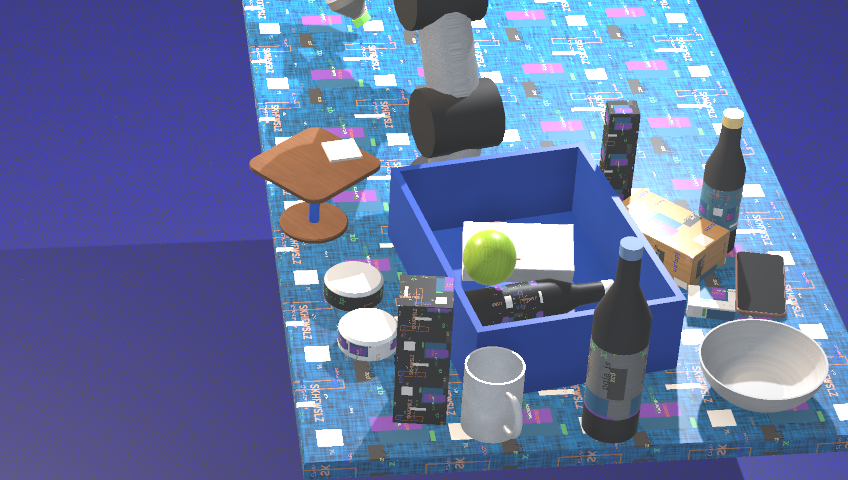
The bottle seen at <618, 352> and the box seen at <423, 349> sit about 0.25 meters from each other.
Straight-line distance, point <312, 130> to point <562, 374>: 0.58 meters.
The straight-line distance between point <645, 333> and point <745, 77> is 2.21 meters.
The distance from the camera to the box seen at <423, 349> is 2.91 meters.
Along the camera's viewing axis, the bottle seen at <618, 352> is 2.88 meters out.
